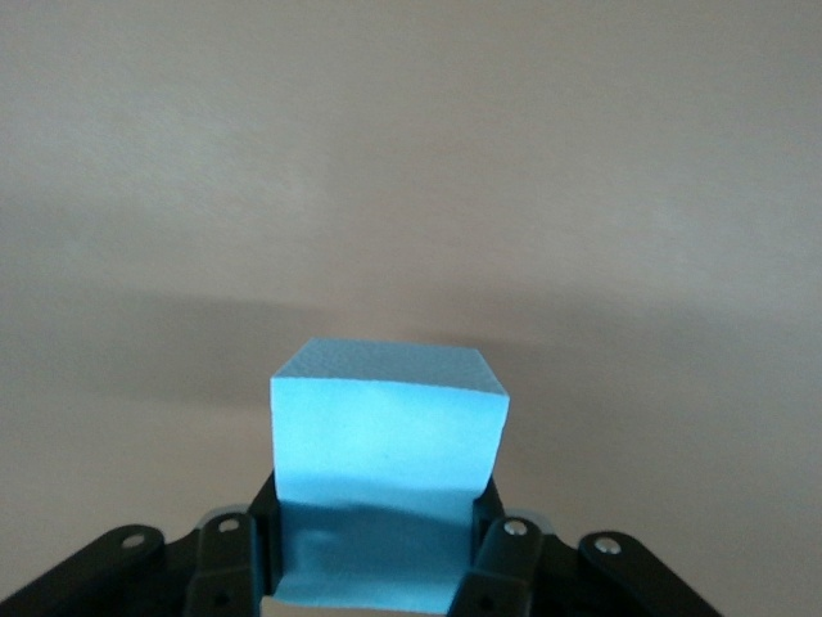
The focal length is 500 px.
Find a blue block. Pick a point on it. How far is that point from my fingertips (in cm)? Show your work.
Where the fingertips would meet: at (383, 502), depth ≈ 16.4 cm
Blue block: at (389, 427), depth ≈ 12.1 cm
Forward = object depth - fingertip depth = 12.1 - 16.4 = -4.3 cm
Right of the fingertips ≈ 0.4 cm
Down from the fingertips ≈ -3.5 cm
Straight-line distance = √(forward² + right² + down²) = √((-4.3)² + 0.4² + (-3.5)²) = 5.6 cm
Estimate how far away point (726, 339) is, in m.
0.315
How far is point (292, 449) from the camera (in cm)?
12.2
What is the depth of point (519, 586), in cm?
8.9
